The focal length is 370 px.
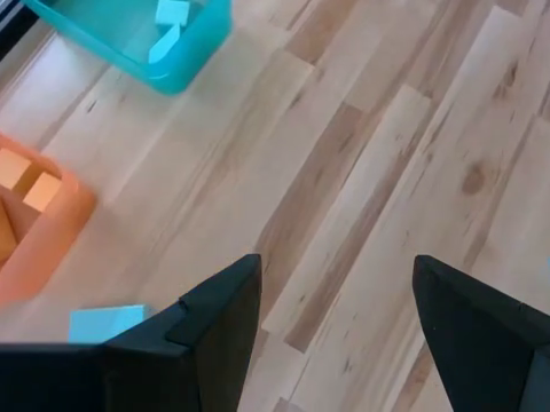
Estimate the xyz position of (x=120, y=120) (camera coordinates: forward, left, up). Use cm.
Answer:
(37.7, 14.9, 8.3)

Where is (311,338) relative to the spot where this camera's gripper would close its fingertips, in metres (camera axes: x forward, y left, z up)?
(0.212, -0.011, -0.095)

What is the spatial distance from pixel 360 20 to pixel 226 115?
0.178 m

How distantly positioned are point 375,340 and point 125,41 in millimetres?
382

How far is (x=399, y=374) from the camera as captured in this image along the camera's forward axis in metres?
0.309

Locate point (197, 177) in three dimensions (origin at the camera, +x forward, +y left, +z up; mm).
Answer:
(359, 72, 26)

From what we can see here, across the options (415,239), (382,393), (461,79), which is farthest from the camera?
(461,79)

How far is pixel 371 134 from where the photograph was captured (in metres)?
0.360

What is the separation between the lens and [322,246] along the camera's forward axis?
0.338m

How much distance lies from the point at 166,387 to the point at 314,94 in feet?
1.159

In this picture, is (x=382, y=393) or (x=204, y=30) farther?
(x=204, y=30)

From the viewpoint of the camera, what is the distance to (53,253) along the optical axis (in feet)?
1.084

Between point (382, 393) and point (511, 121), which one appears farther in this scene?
point (511, 121)

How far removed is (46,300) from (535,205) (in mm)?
458

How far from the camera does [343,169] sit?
0.353m

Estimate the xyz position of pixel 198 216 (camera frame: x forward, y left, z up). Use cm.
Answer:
(35.0, 6.9, -1.0)

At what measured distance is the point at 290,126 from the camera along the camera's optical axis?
14.43 inches

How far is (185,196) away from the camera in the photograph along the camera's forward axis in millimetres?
355

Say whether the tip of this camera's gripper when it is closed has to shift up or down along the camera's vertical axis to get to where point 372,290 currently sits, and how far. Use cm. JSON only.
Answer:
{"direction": "down", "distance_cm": 5.6}

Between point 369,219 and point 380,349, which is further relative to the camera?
point 369,219

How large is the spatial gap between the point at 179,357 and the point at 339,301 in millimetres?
285

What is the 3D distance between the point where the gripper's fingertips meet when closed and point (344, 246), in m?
0.233

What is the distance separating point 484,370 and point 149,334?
2.43 inches

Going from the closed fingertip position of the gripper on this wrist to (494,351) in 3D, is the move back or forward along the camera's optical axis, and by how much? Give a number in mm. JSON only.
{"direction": "back", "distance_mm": 44}

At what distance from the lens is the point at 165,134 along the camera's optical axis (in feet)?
1.217

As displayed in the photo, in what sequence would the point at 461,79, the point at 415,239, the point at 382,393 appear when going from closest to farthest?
the point at 382,393
the point at 415,239
the point at 461,79

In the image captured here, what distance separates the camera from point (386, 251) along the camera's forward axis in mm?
333
